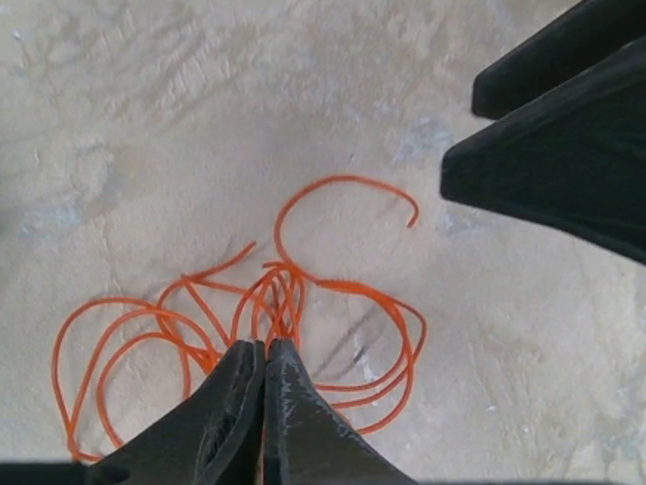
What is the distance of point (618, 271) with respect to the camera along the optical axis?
310 millimetres

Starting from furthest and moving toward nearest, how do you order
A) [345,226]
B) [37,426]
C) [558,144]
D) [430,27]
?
[430,27]
[345,226]
[37,426]
[558,144]

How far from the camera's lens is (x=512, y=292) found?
29.0cm

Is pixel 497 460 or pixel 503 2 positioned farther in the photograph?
pixel 503 2

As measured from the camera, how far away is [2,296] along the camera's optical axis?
8.81 inches

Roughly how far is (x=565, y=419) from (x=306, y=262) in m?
0.139

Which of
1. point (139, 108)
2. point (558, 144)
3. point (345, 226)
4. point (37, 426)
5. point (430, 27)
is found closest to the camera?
point (558, 144)

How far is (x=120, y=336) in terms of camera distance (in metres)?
0.235

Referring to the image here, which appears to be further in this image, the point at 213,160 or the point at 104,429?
the point at 213,160

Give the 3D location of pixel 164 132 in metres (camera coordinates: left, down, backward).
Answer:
(0.063, -0.044, -0.250)

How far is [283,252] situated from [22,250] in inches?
3.88

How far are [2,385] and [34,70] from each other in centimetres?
11.8

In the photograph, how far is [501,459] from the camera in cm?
27.7

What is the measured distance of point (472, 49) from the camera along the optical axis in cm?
30.1

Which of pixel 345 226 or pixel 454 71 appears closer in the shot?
pixel 345 226

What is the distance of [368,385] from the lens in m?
0.263

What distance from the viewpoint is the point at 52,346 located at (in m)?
0.227

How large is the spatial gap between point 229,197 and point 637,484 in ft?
0.751

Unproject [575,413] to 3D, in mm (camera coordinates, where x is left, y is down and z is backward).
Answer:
(-115, 78, -292)

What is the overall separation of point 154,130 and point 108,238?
0.046 meters

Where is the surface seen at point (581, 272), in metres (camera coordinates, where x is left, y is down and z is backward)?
(-0.121, 0.014, -0.303)

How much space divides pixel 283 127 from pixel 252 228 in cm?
4.5

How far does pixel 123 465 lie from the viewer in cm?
7.3
